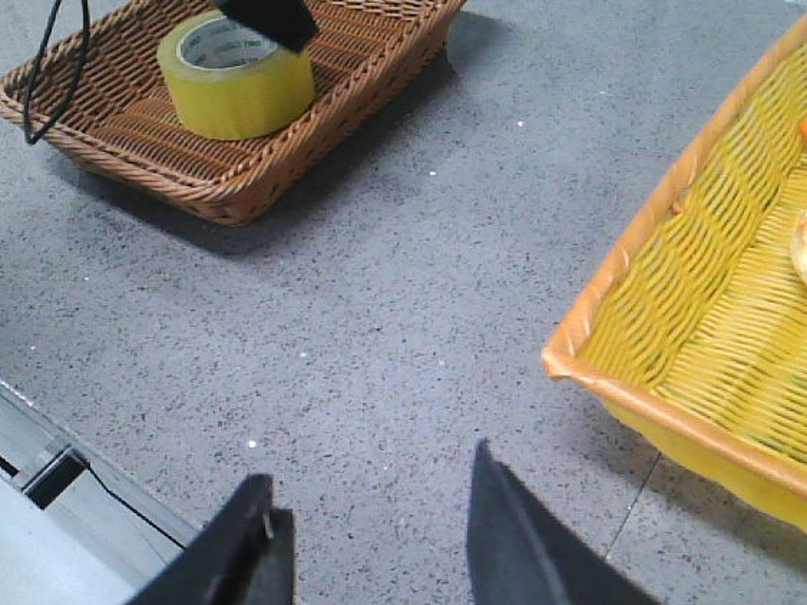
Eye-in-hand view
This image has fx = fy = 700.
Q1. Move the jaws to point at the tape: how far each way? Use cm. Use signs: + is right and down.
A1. (-9.3, -5.5)

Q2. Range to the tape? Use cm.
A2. 49.6

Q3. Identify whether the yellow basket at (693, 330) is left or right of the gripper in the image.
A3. right

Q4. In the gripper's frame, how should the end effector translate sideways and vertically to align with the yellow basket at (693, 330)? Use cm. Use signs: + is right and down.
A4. (16.8, 6.1)

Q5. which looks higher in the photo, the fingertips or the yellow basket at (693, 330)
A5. the yellow basket at (693, 330)

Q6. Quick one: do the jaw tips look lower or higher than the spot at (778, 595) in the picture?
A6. higher

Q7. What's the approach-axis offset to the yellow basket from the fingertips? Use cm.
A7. 25.2

